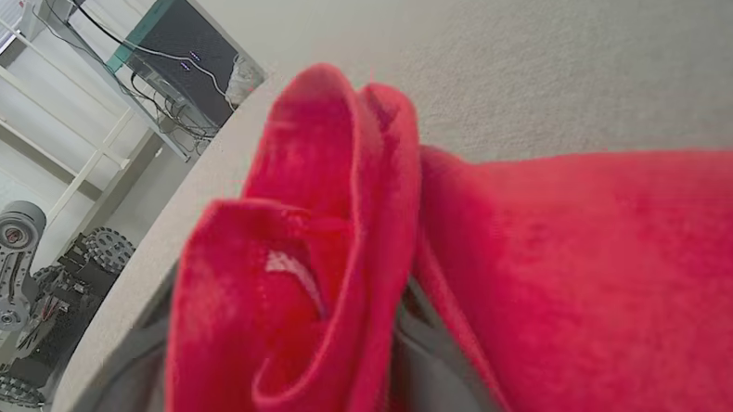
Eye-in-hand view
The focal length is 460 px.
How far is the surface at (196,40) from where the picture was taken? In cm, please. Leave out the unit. 144.9
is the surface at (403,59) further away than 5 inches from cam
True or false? true
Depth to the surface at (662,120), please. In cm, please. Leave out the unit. 15.9
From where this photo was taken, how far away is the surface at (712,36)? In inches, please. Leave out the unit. 6.7
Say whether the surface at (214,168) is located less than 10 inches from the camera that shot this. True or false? false
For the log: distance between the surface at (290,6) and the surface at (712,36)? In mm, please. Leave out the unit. 802
